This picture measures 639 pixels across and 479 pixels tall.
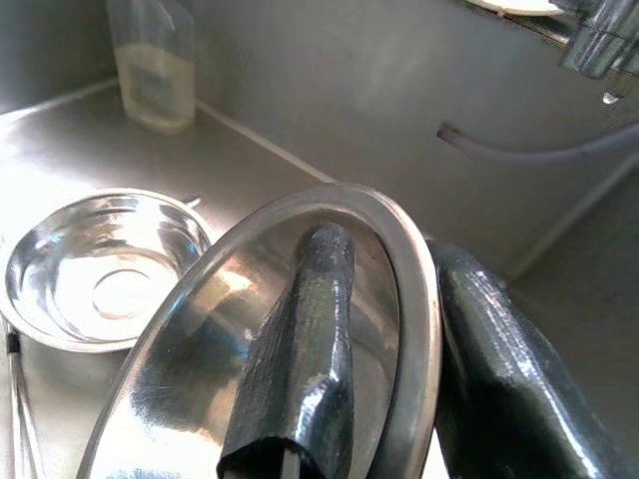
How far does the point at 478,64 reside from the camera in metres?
0.321

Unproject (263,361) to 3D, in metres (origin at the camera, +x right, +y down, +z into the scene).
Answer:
(-0.009, 0.019, 0.061)

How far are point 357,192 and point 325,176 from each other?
1.115 ft

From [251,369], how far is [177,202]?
270mm

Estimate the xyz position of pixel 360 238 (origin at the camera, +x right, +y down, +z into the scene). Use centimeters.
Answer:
(1.0, 0.0, 10.7)

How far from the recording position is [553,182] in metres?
0.337

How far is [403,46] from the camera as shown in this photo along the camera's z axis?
0.342m

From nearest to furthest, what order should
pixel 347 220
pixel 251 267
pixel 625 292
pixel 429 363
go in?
1. pixel 429 363
2. pixel 347 220
3. pixel 251 267
4. pixel 625 292

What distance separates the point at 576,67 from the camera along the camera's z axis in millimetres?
189

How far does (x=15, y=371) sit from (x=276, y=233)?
0.231m

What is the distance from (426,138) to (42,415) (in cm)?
36.1

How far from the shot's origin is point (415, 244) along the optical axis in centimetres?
8.8

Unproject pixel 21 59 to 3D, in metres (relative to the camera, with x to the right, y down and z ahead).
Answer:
(-0.287, -0.170, 0.378)

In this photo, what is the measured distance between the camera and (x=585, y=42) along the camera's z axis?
18.3cm

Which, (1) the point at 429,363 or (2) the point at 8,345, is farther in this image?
(2) the point at 8,345

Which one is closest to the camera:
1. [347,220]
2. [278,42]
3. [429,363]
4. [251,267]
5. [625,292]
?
[429,363]

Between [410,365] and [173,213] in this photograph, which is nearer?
[410,365]

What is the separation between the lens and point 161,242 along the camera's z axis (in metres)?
0.318

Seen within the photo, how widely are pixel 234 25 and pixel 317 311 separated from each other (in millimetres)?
426

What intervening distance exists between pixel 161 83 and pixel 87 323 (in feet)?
0.839

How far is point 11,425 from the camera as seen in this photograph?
0.787ft

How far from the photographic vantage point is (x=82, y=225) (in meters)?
0.308
